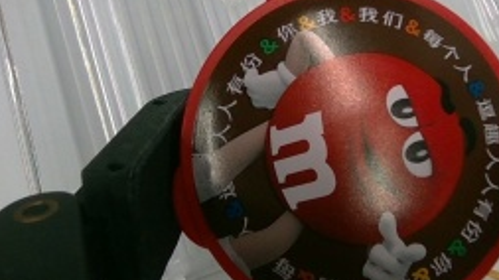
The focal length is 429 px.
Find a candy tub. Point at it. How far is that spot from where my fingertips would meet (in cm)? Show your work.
Where the fingertips would meet: pixel (338, 121), depth ~ 11.2 cm
Candy tub: pixel (352, 164), depth ~ 8.1 cm
Ahead = object depth - fingertip depth = 8.1 - 11.2 = -3.1 cm
Right of the fingertips ~ 0.0 cm
Down from the fingertips ~ 0.6 cm
Distance = sqrt(ahead**2 + right**2 + down**2) = sqrt((-3.1)**2 + 0.0**2 + 0.6**2) = 3.2 cm
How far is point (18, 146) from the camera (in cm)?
19.5
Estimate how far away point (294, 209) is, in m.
0.081
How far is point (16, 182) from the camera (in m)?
0.193
